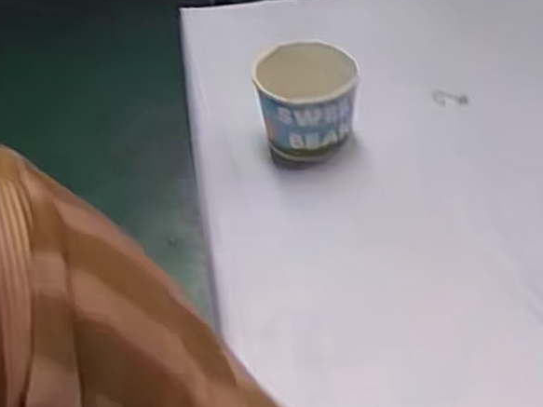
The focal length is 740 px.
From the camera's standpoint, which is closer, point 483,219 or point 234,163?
point 483,219

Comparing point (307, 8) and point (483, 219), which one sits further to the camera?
point (307, 8)

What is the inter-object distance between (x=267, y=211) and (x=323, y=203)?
0.06 meters

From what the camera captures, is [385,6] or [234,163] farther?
[385,6]

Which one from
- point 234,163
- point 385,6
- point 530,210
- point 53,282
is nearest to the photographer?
point 53,282

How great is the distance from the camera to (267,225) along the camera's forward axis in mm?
761

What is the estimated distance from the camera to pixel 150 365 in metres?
0.22

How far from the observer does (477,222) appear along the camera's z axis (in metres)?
0.66

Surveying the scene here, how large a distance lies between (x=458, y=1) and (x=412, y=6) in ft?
0.19

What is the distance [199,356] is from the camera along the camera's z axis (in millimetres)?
240

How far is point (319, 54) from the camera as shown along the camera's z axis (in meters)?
0.66

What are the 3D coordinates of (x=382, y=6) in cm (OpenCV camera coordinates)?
(13.6, -24.1, 89.1)

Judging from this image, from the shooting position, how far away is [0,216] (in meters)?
0.20

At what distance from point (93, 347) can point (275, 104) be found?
0.46 meters

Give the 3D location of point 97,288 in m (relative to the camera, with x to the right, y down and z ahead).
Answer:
(-0.047, 0.023, 0.213)

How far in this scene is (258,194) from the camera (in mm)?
774

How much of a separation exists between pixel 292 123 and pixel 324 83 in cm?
4.5

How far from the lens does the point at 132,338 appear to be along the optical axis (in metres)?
0.22

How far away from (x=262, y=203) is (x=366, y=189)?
0.361 feet

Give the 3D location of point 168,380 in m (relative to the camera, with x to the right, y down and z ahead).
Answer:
(-0.030, 0.052, 0.225)

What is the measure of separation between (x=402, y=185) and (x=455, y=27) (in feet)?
0.79

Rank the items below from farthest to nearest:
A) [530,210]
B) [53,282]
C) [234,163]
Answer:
1. [234,163]
2. [530,210]
3. [53,282]

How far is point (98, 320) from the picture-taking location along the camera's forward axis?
0.21 meters
